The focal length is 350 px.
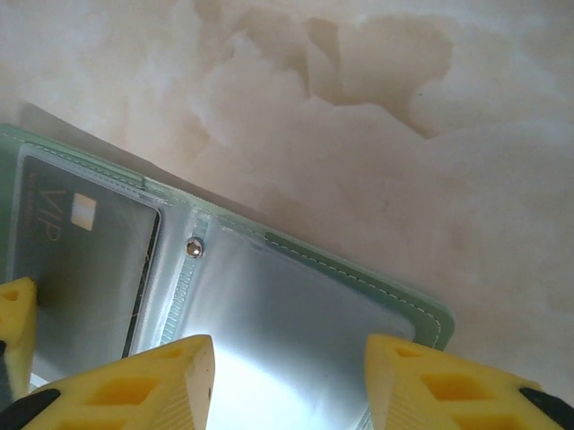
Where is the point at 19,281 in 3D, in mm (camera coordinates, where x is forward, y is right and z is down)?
(119, -91, 21)

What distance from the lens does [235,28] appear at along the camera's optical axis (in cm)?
10.3

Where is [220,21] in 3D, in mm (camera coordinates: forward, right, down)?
(104, -20, -59)

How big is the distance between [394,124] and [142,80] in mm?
81

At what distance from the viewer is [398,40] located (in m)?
0.092

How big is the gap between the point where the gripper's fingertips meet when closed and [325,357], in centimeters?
1.8

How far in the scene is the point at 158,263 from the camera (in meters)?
0.114

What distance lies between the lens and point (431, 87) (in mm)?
91

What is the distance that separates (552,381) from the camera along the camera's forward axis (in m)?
0.093

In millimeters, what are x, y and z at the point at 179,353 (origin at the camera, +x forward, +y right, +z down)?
(80, -24, 31)

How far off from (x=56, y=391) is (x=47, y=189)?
79mm

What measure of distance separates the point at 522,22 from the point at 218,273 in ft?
0.343

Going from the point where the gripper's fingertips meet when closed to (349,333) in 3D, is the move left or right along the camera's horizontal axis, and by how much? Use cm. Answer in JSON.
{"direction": "right", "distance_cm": 1.8}

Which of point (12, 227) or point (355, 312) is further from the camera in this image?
point (12, 227)

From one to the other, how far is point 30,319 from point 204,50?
0.101 metres

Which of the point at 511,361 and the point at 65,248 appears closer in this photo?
the point at 511,361

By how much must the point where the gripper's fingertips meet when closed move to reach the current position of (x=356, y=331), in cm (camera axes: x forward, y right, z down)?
(0.9, 2.0, -0.3)

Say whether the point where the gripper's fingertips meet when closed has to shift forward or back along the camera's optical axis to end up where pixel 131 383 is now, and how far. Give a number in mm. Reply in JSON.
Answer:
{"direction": "back", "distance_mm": 22}

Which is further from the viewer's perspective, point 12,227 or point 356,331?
point 12,227

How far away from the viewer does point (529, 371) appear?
0.094 metres

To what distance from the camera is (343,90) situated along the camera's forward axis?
9.8cm

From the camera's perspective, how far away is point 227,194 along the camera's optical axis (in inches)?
4.39

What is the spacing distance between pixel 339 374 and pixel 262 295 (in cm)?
3.3

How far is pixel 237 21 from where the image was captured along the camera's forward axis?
0.338 feet
